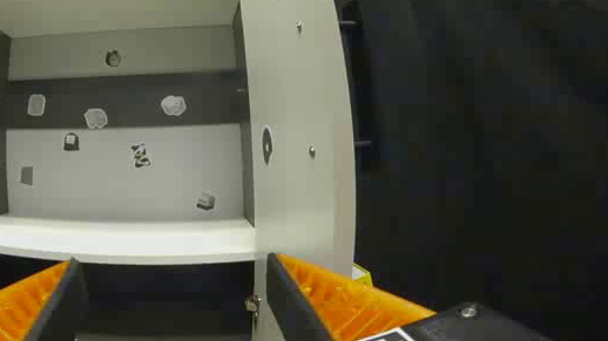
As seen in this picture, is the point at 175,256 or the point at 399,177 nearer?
the point at 175,256

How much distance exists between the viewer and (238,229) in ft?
2.054

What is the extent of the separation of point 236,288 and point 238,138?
356 mm

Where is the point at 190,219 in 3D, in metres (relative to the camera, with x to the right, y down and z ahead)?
(-0.221, 0.118, 0.734)

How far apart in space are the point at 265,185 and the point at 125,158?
41.1 centimetres

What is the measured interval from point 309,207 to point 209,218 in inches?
20.29

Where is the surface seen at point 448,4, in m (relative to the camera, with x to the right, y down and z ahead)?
(0.469, -0.492, 0.951)

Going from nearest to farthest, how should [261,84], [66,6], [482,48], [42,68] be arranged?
1. [261,84]
2. [66,6]
3. [42,68]
4. [482,48]

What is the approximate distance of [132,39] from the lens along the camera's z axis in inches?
26.06

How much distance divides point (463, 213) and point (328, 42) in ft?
2.977

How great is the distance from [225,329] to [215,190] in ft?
1.051

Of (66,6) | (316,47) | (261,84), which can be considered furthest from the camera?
(66,6)

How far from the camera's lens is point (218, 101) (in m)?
0.730

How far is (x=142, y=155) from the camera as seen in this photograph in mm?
694

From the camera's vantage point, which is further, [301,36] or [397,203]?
[397,203]

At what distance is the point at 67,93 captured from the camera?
630 mm

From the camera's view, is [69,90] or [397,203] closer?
[69,90]

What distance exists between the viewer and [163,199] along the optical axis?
0.715 m

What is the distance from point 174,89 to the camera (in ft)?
2.296

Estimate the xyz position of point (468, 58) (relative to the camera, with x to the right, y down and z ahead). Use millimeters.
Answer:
(480, -301, 931)

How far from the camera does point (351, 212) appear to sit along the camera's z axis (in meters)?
0.234

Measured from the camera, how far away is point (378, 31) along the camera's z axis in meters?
1.006

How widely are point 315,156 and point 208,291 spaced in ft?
1.935
